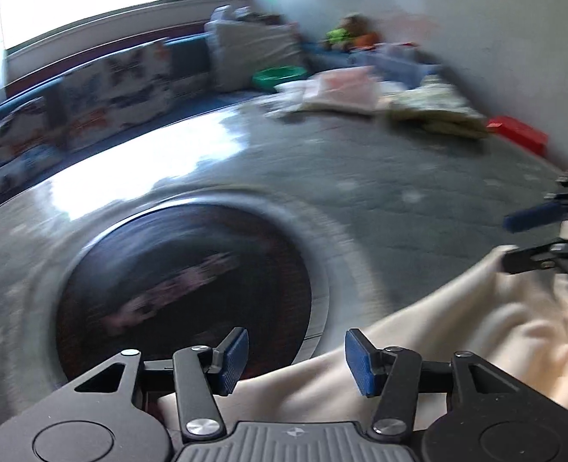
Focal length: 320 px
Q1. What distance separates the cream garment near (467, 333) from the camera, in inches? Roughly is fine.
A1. 7 inches

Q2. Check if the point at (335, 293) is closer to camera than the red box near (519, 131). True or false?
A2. true

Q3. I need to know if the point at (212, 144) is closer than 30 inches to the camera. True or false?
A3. true

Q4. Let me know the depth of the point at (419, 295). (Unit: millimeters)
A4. 222 millimeters

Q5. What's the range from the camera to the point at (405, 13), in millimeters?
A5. 1431 millimeters

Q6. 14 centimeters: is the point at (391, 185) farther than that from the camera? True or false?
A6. true

